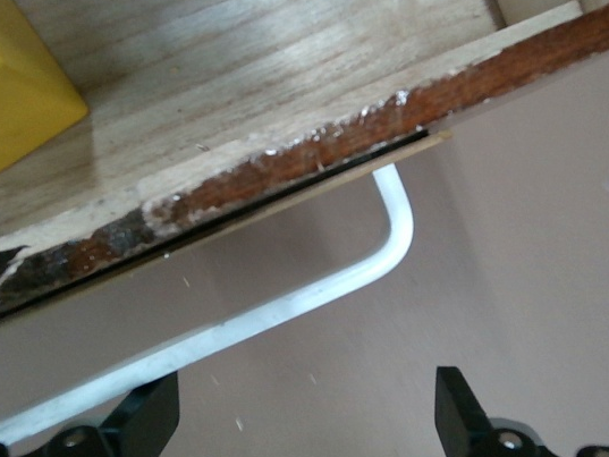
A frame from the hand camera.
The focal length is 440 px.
<question>For a straight-on approach to the handle located at (347, 281), what lateral and vertical repositioning does the gripper need first? Use inches.</question>
<answer>0.6 to the right, then 1.7 up</answer>
<question>What's the range from the camera to the handle located at (347, 281)? Use inches. Digits only.</question>
<answer>5.9</answer>
